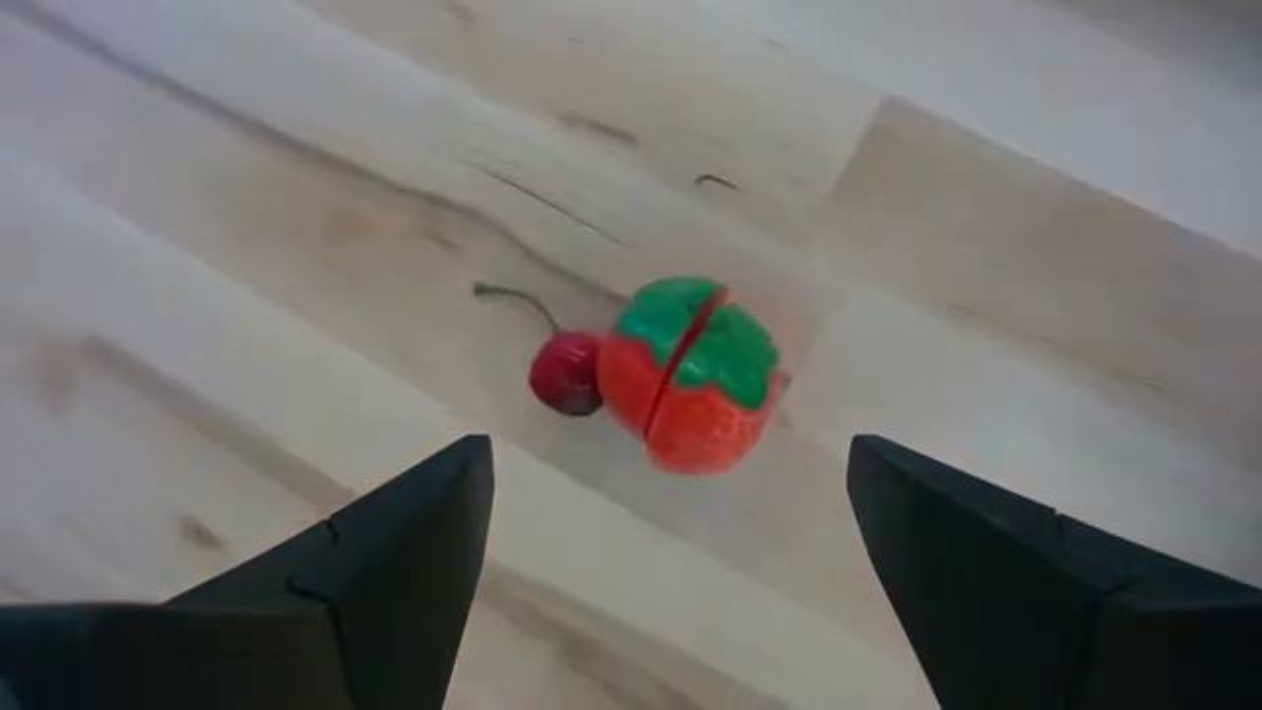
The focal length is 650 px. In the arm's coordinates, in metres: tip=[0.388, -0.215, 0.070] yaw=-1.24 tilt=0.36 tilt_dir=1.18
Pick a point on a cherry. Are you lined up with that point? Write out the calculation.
Cherry: at (566, 371)
Where the gripper would land: (719, 415)
Error right in the image ≈ -0.044 m
Error up in the image ≈ 0.005 m
Image right, in the arm's axes = (cos(yaw), sin(yaw)) = (cos(-1.24), sin(-1.24)) = (0.325, -0.946)
Image up, in the arm's axes = (-sin(yaw), cos(yaw)) = (0.946, 0.325)
Move = error right * image right + error up * image up = -0.044 * (0.325, -0.946) + 0.005 * (0.946, 0.325) = (-0.010, 0.043) m
Target = tip + move = (0.388, -0.215) + (-0.010, 0.043) = (0.378, -0.172) m
Distance to move = sqrt((-0.010)^2 + 0.043^2) = 0.044 m
Lined up (within 0.02 m)? 0.044 >= 0.02, so no
